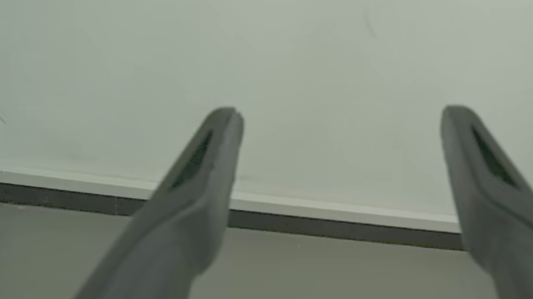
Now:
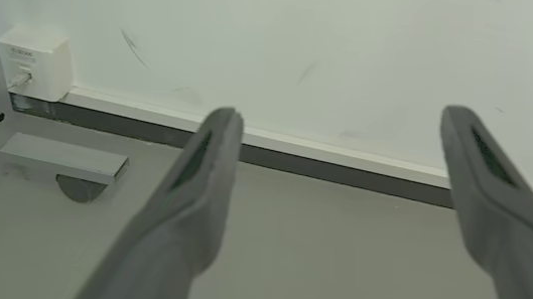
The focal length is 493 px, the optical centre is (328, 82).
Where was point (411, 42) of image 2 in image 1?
[296, 83]
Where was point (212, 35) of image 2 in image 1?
[82, 88]
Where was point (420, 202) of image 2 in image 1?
[322, 237]
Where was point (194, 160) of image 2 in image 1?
on the gripper
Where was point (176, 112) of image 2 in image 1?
[50, 171]
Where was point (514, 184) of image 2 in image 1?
on the gripper
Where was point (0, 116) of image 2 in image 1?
out of view
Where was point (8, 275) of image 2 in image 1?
out of view
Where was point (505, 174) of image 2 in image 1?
on the gripper
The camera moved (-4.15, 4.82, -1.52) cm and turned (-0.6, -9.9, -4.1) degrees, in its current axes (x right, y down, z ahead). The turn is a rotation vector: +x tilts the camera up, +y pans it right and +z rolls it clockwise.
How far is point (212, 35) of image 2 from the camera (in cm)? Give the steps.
In image 1: (82, 88)
Lens distortion: small
Without the rotation = (82, 88) rotated by (0.6, 9.9, 4.1) degrees = (181, 69)
Parallax in y = 69 - 35 = 34 px
Pixels from centre = 69 - 82 = -13 px
Depth = (focal length × move down - pixels from centre × move ahead) / parallax = (493 × 4.82 - (-13) × (-1.52)) / 34 = (2376.26 - 19.76) / 34 = 2356.5 / 34 = 69.3 cm
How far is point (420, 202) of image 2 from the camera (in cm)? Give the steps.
In image 1: (322, 237)
Lens distortion: small
Without the rotation = (322, 237) rotated by (0.6, 9.9, 4.1) degrees = (397, 235)
Parallax in y = 235 - 202 = 33 px
Pixels from centre = 235 - 82 = 153 px
Depth = (focal length × move down - pixels from centre × move ahead) / parallax = (493 × 4.82 - 153 × (-1.52)) / 33 = (2376.26 - (-232.56)) / 33 = 2608.82 / 33 = 79.1 cm
